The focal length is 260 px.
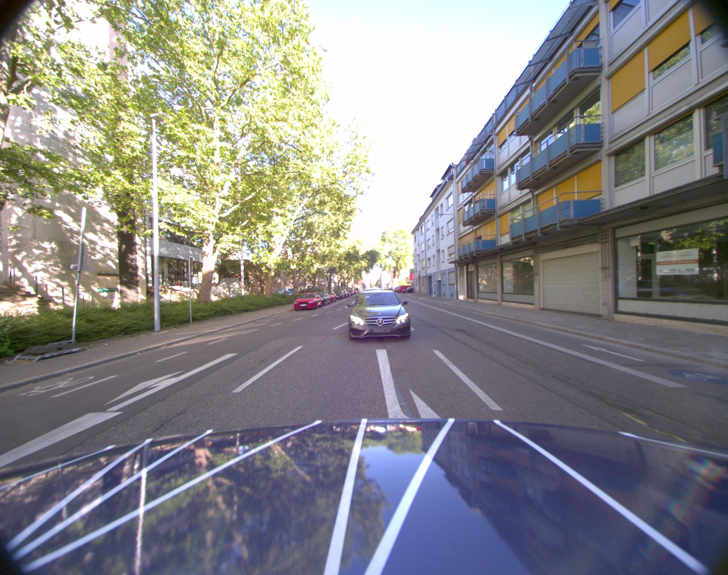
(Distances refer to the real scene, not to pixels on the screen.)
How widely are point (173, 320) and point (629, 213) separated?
1732cm

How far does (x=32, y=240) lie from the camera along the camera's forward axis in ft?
43.6

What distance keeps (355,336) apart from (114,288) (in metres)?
18.7

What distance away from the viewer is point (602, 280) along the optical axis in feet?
31.6

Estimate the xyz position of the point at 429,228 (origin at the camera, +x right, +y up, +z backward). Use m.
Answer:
(9.94, 8.87, -38.92)

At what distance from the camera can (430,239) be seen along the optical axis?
38.6m

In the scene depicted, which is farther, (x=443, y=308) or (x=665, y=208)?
(x=443, y=308)

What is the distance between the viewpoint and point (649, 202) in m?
7.07

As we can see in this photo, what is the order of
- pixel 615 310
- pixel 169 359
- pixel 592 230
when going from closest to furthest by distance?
pixel 169 359 < pixel 615 310 < pixel 592 230

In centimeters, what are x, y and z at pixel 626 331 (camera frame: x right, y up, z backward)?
(818, -136, -798)

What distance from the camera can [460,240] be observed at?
25.1 m

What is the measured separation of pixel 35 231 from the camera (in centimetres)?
1336

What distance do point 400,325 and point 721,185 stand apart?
24.8 ft

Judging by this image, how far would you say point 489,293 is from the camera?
19.1 m

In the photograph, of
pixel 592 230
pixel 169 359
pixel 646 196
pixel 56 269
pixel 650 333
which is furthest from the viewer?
pixel 56 269

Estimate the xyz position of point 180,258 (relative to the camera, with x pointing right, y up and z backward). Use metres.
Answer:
(-20.66, 3.31, -29.11)

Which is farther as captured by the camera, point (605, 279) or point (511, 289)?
point (511, 289)

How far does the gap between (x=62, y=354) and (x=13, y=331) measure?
1.14 m

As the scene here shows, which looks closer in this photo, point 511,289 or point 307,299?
point 511,289

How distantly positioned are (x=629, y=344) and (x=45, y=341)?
1560 centimetres

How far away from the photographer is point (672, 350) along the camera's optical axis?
19.2 ft

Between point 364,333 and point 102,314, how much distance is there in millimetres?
10528

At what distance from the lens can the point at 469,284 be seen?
75.2 ft
